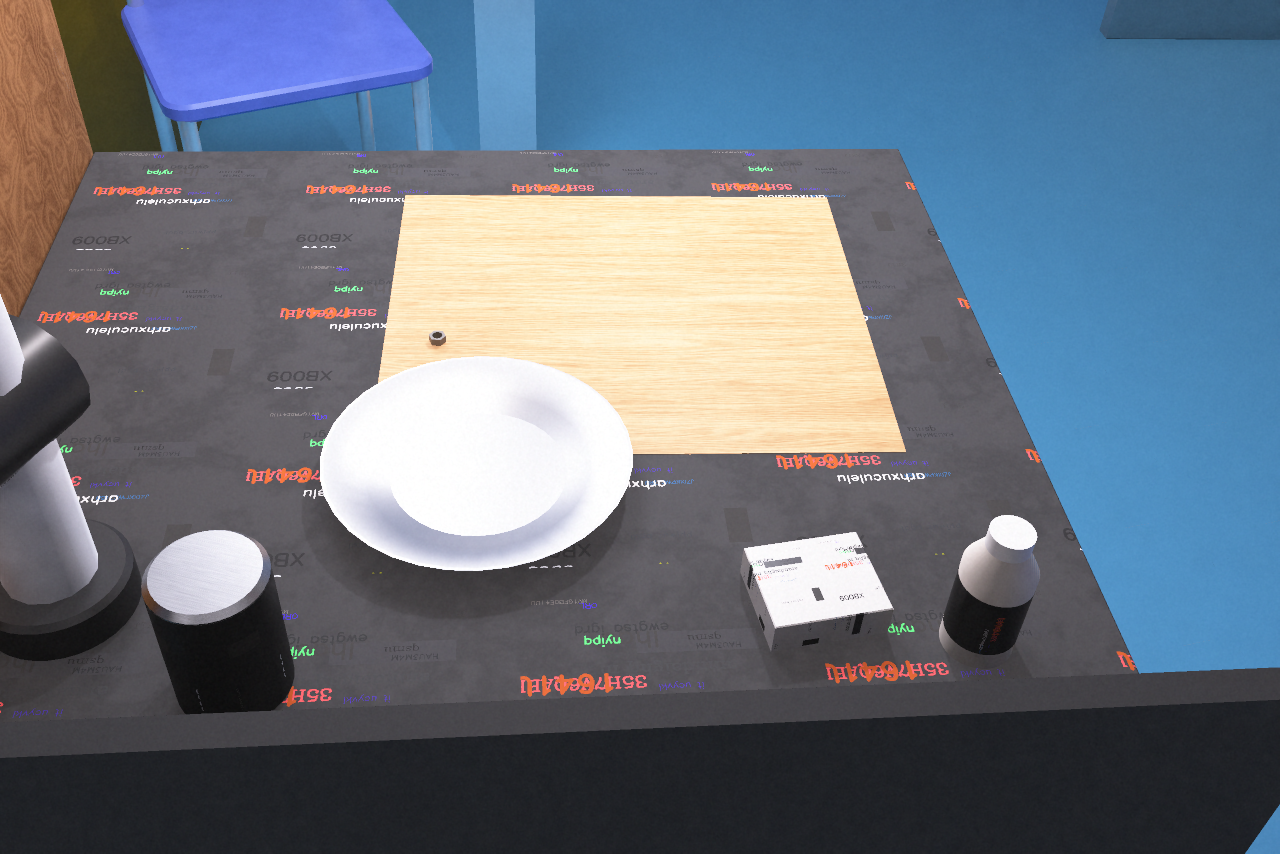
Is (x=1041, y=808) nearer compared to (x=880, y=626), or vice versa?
(x=1041, y=808)

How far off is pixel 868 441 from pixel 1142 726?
401mm

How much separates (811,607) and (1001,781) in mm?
205

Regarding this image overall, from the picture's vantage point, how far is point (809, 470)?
3.259 feet

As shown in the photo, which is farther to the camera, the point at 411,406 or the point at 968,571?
the point at 411,406

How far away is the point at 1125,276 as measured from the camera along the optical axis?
8.282 ft

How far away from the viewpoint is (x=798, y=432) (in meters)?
1.025

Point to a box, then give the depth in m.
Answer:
(815, 591), 0.866 m

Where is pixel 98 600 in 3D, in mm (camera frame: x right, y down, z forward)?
(-352, 113, 822)

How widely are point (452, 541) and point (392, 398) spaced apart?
15.7 centimetres

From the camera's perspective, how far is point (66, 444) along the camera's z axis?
0.979 meters

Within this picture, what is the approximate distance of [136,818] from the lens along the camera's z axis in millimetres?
633

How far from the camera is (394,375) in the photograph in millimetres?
1021

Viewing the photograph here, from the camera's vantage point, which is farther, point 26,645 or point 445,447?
point 445,447

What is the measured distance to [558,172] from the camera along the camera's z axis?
1.308m

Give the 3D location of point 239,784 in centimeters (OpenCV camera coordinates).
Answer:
(-19.7, 17.5, 62.1)

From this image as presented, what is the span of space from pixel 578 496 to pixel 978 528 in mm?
302

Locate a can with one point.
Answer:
[219,623]

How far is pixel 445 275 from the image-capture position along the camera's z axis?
1.164m
